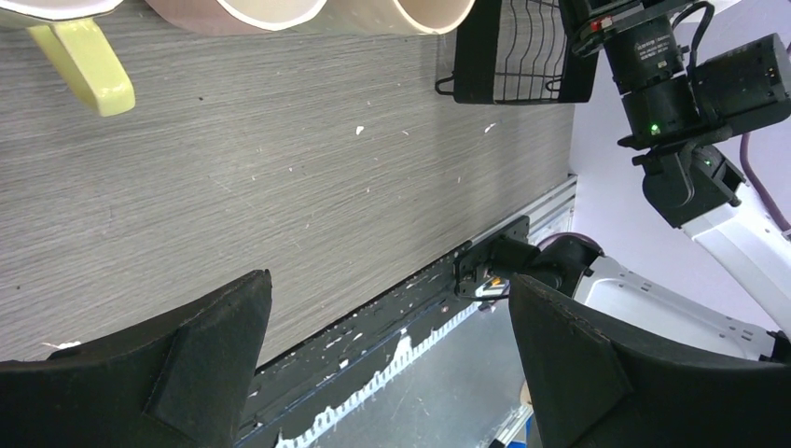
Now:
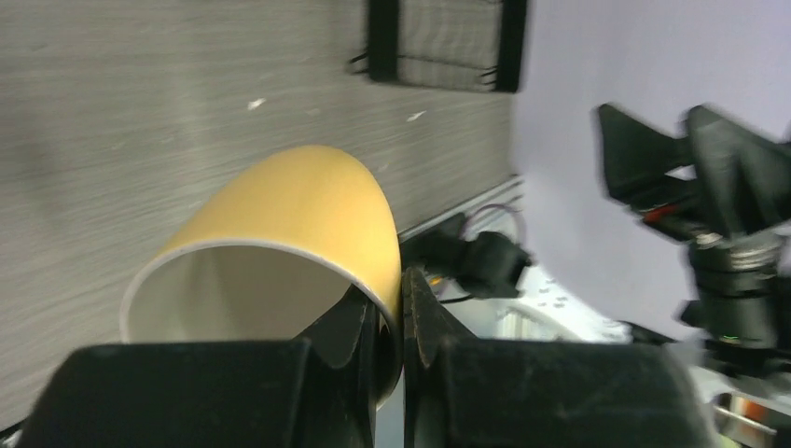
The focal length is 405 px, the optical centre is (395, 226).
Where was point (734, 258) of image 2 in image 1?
moved
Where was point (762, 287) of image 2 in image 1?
moved
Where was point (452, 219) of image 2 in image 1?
[516, 223]
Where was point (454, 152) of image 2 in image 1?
[521, 158]
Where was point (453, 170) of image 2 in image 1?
[519, 175]
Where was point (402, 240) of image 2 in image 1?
[471, 245]
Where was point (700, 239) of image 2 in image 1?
moved
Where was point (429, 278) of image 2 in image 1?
[491, 280]
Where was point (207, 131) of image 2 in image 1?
[322, 157]
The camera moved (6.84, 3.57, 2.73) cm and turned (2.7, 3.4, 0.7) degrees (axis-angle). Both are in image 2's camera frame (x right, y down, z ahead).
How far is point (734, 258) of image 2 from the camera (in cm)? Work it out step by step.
Same point in image 1: it moved, so can't triangulate
Depth by eye ≈ 28.3 cm
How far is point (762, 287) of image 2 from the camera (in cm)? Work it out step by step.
Same point in image 1: it moved, so can't triangulate
Depth by eye ≈ 28.8 cm
